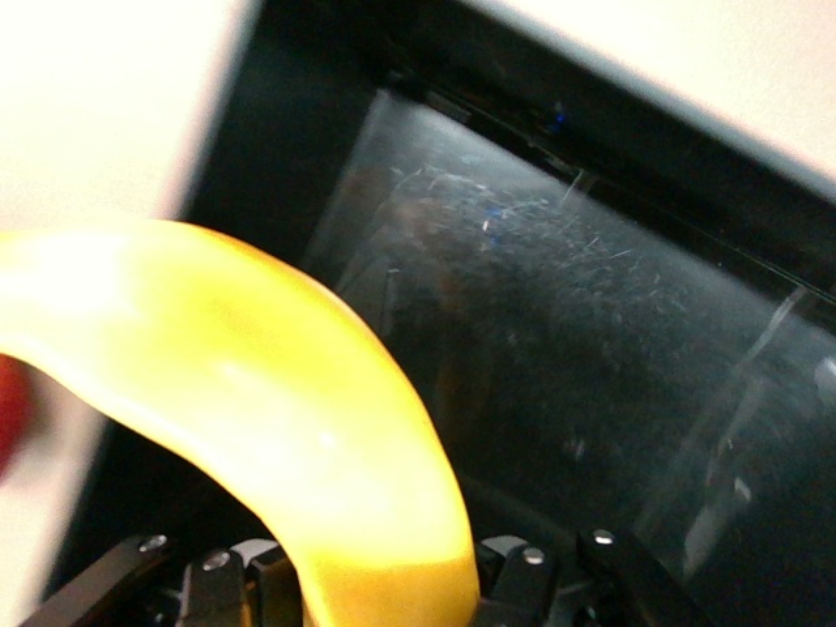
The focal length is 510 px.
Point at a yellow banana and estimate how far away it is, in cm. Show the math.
Pixel: (302, 404)
Edge pixels: (200, 467), (343, 303)
Apparent size = √((343 - 200)² + (467 - 303)²) = 218 px
Real size ≈ 4.1 cm
Depth = focal length · real size / apparent size = 510 · 4.1 / 218 = 9.6 cm
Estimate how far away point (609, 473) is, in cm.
23.2
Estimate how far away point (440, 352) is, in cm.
22.9
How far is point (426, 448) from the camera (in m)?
0.102
